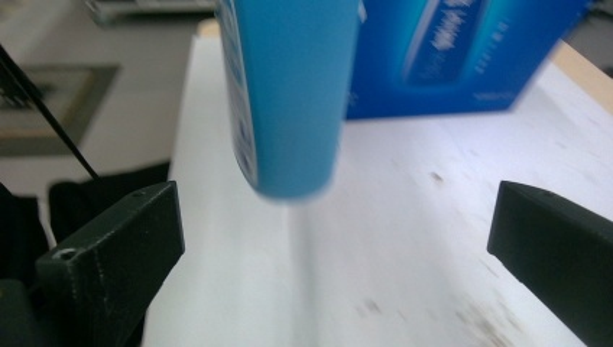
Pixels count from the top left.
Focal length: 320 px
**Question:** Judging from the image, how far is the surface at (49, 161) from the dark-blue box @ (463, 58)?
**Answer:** A straight line from the surface at (49, 161) to the dark-blue box @ (463, 58) would be 141.4 cm long.

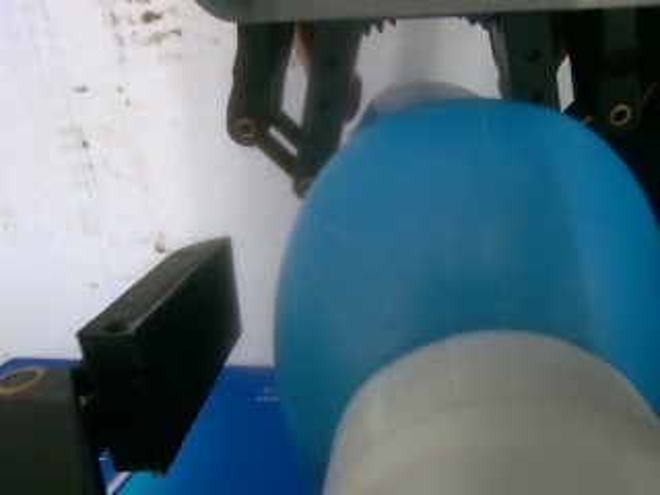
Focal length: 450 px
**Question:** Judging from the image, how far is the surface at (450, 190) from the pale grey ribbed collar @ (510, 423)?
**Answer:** A straight line from the surface at (450, 190) to the pale grey ribbed collar @ (510, 423) would be 3.4 cm long.

